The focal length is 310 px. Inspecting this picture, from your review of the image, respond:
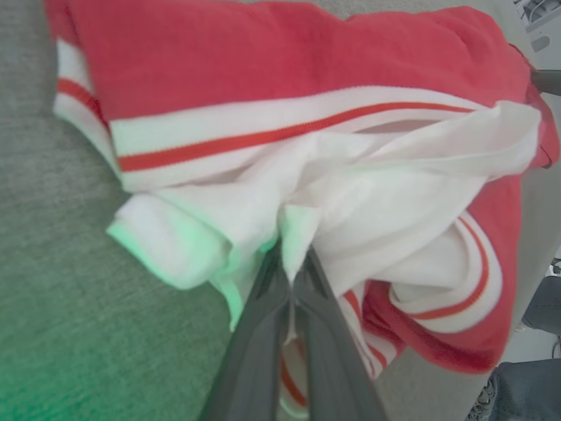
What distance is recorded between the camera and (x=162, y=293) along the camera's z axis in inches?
3.71

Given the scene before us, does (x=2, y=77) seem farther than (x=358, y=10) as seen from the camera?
No

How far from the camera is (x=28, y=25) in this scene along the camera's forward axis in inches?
3.48

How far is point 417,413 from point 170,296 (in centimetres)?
14.2

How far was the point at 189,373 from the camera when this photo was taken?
0.314 ft

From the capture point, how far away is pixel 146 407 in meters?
0.09

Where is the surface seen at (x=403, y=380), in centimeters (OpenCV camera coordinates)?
(6.1, 8.4, 15.3)

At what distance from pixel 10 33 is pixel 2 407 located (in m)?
0.10

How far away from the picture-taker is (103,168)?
0.09 m

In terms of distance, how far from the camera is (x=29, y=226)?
81 mm

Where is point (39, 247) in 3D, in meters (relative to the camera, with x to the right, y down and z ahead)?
(-0.061, 0.009, 0.082)

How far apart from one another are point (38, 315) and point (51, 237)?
19mm

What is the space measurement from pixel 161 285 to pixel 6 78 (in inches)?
2.78

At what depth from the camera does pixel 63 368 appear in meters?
0.08

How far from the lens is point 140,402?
3.49 inches

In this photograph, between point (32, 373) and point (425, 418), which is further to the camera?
point (425, 418)
